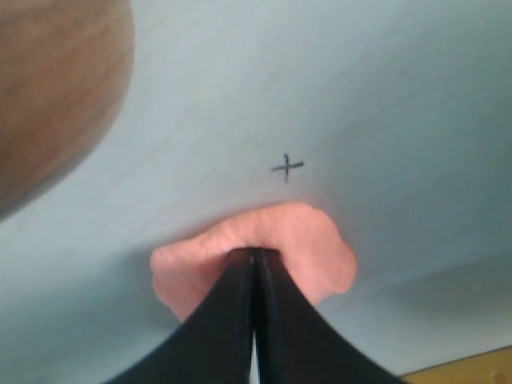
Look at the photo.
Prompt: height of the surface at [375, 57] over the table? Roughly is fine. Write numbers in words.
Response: zero centimetres

